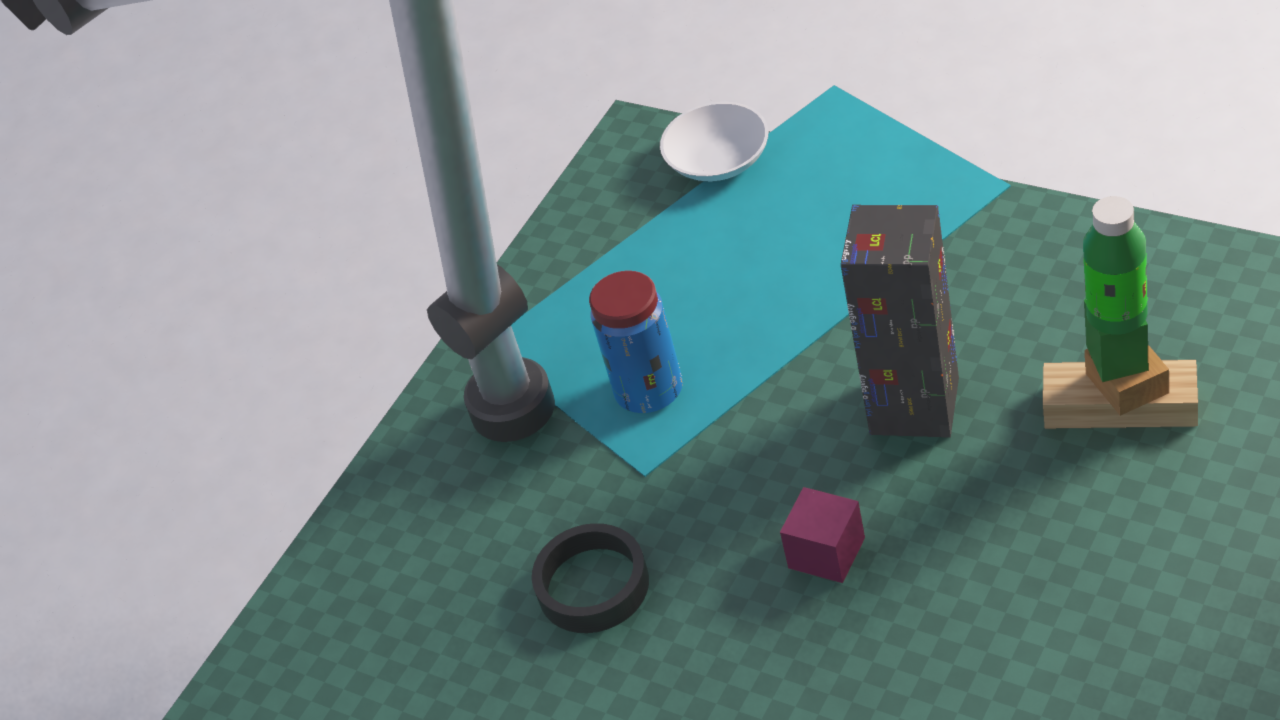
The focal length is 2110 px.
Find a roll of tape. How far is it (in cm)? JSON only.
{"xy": [604, 610], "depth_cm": 167.7}
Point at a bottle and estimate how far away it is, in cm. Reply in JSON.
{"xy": [1115, 268], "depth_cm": 159.7}
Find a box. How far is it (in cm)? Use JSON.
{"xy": [901, 319], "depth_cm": 166.3}
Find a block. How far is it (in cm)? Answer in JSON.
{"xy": [1095, 411], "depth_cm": 172.3}
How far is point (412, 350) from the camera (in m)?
2.841
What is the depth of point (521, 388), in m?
1.830
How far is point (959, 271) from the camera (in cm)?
188.7
